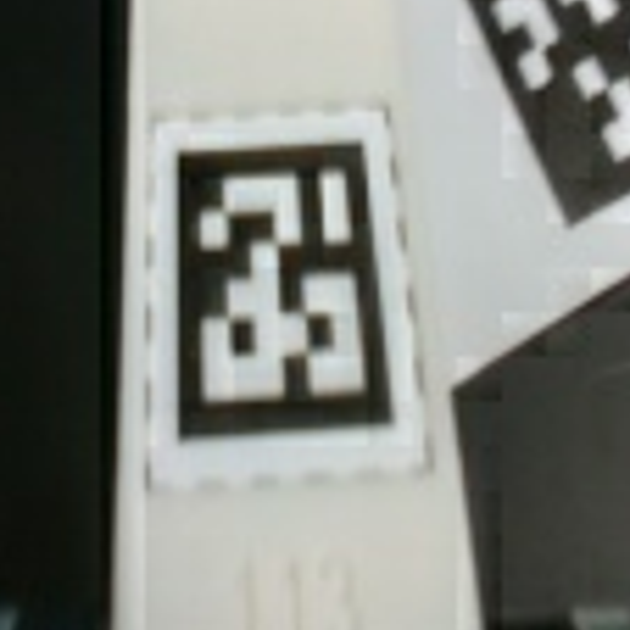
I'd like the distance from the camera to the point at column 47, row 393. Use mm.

Around 183 millimeters.

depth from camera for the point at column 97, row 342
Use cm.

Around 18.8 centimeters.

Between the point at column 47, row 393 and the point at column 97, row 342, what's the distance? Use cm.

Around 1.2 centimeters.

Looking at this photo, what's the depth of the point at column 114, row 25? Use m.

Around 0.220 meters.

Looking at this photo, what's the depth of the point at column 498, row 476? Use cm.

Around 18.6 centimeters.

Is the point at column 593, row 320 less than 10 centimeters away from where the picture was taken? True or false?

False.

